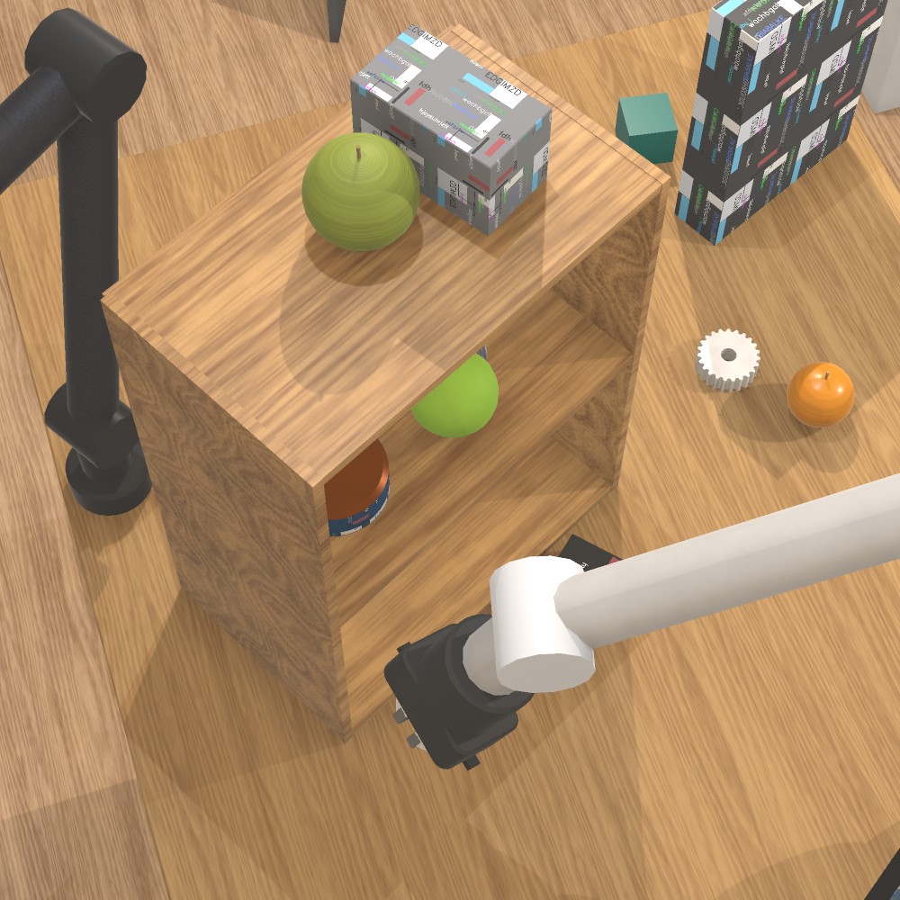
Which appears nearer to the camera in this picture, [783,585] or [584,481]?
[783,585]

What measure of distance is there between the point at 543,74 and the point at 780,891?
867 millimetres

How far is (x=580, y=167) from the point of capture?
4.112 ft

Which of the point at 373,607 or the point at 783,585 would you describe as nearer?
the point at 783,585

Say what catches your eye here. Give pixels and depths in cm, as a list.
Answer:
- box (454, 126): 117.8 cm

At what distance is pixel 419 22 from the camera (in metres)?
2.94

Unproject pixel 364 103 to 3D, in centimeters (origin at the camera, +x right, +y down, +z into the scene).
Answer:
(-5.6, -23.0, 120.7)

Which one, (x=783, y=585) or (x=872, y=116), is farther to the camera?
(x=872, y=116)

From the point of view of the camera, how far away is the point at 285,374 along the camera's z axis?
1.17m

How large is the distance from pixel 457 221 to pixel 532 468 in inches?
17.09

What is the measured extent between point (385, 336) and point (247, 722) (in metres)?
0.46

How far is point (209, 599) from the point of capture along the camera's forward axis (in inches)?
59.91

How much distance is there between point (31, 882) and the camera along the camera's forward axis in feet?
7.29

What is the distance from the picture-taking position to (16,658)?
7.785 ft

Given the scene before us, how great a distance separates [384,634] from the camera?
154.1 cm

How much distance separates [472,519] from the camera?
5.238 ft

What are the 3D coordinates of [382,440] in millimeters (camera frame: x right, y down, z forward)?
(-52, -7, 1390)

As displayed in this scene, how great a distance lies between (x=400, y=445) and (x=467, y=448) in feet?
0.17
